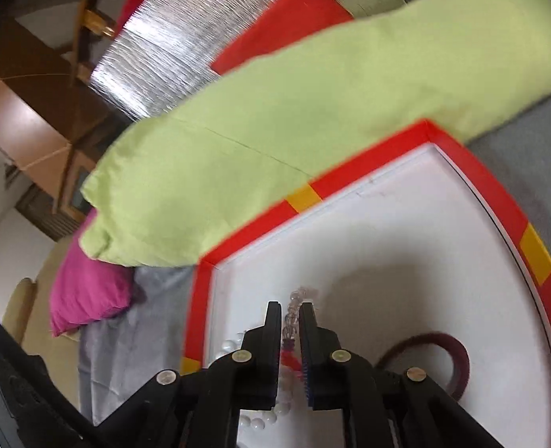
Q1. the camera and pixel [200, 245] more than 26 inches apart?
A1. No

Q2. How much extra distance from the camera does pixel [469, 156] have compared with pixel [320, 353]? A rough figure will do. Spell it out.
A2. One inch

Q3. Pixel [258, 197] is how far from the camera? A rough figure will do. Spell it out.
A3. Nine inches

Q4. What is the depth separation between pixel [107, 230] and pixel [235, 43], the farther of the two? A rough figure will do. Spell it out.
A4. Ten inches

